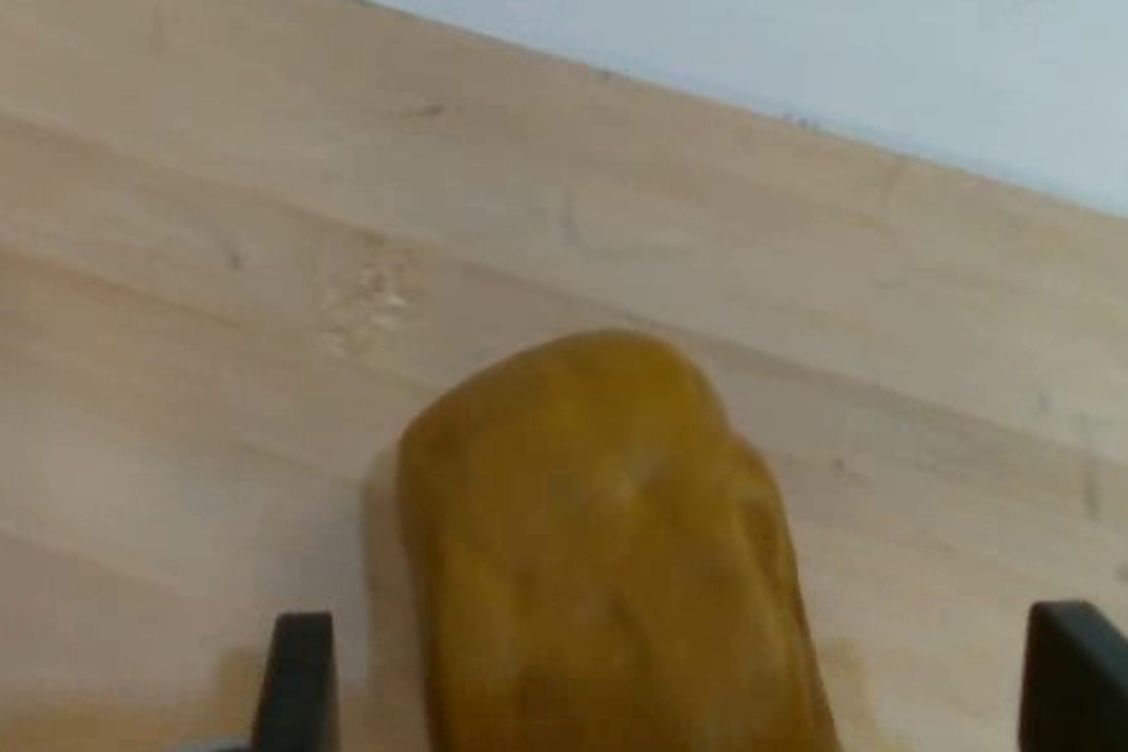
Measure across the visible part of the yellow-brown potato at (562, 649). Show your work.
True size ≈ 5.2 cm
Edges: (422, 684), (799, 590)
Size in pixels = √((799 - 422)² + (684 - 590)²) = 389 px
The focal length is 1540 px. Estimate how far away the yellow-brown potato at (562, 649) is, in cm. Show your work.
Distance = focal length · true size / size in pixels = 1540 · 5.2 / 389 = 20.6 cm
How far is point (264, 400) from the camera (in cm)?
26.8
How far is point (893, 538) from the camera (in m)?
0.257
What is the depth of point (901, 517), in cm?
25.8
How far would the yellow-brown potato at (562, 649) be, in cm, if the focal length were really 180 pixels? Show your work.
Distance = focal length · true size / size in pixels = 180 · 5.2 / 389 = 2.4 cm
